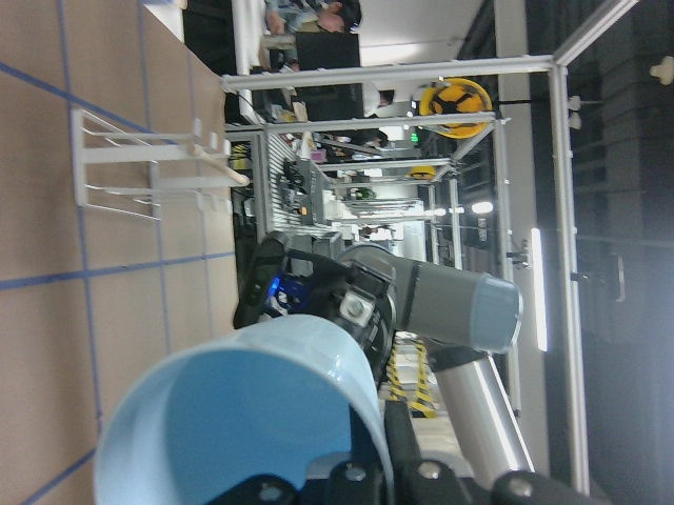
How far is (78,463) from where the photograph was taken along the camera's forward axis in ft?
2.088

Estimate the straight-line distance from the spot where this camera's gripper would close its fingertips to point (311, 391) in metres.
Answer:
0.045

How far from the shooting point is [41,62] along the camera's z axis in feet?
1.967

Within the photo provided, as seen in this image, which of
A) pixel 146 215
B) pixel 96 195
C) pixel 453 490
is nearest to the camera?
pixel 453 490

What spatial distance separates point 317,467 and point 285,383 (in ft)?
0.247

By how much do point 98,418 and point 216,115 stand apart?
83.4cm

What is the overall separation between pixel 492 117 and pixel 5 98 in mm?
1647

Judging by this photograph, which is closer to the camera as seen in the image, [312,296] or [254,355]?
[254,355]

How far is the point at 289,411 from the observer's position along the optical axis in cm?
19.9

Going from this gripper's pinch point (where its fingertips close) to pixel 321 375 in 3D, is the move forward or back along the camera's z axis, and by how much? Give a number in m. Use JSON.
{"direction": "back", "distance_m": 0.038}

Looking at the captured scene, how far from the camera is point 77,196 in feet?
2.164

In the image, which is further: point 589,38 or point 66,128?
point 589,38

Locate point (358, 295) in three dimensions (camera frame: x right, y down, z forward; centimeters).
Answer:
(1.2, 2.6, 31.2)

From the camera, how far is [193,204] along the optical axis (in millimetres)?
1090

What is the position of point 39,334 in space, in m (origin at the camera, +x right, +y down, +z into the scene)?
(-0.355, 0.094, 0.576)

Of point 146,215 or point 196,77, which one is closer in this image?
point 146,215

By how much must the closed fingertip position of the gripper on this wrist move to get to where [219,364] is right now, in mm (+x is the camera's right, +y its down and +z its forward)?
(-58, -16, 24)

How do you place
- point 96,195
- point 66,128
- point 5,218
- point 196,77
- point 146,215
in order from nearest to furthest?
point 5,218, point 66,128, point 96,195, point 146,215, point 196,77

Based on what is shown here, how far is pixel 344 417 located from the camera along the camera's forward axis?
0.199 m

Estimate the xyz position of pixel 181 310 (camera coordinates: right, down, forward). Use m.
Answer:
(-0.323, 0.115, 0.997)

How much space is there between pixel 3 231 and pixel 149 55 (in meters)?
0.503

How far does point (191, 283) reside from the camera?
105.6 cm

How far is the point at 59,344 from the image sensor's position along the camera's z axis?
61.3 cm

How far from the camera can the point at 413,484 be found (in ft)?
0.355

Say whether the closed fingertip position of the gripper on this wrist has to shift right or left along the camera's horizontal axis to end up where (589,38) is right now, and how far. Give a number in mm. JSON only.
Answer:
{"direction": "right", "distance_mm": 570}

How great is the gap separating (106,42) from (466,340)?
691mm

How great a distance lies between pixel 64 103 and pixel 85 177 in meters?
0.099
